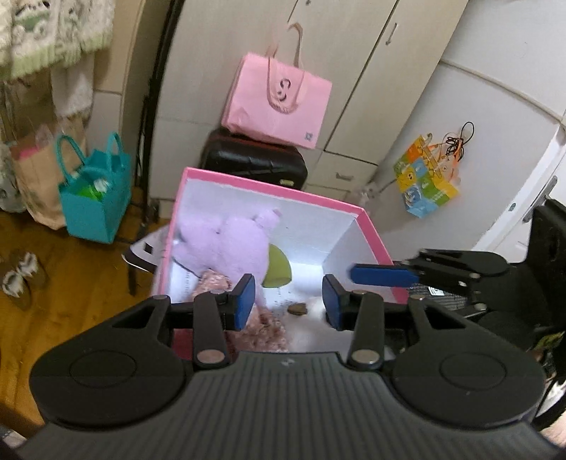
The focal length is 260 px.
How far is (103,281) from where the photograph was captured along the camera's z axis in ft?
2.646

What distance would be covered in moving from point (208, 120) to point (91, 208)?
19.91 inches

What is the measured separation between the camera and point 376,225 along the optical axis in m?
1.247

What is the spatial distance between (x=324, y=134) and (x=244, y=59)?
469 mm

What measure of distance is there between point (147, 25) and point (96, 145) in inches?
21.43

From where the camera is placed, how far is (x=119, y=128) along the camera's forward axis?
88.4 cm

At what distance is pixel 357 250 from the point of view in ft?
0.955

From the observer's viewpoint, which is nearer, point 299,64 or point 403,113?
point 299,64

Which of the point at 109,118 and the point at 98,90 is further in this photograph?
the point at 109,118

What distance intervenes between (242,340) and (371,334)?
0.125 m

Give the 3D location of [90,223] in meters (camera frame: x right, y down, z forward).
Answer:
(-0.610, 0.015, 0.657)

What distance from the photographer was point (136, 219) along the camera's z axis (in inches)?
41.74

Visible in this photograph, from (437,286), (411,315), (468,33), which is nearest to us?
(411,315)

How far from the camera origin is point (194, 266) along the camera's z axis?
0.837ft

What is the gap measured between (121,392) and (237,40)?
35.94 inches

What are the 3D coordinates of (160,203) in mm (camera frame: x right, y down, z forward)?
(-550, -66, 1062)

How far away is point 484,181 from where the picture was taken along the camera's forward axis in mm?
720

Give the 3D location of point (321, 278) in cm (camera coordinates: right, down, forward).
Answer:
(4.5, 7.7, 33.4)

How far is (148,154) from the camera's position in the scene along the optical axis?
0.938m

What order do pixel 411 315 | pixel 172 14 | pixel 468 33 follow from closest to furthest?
pixel 411 315 → pixel 172 14 → pixel 468 33

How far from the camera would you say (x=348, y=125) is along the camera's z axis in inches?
41.28

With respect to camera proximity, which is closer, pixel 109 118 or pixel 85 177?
pixel 85 177

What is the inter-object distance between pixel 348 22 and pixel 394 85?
0.350 meters
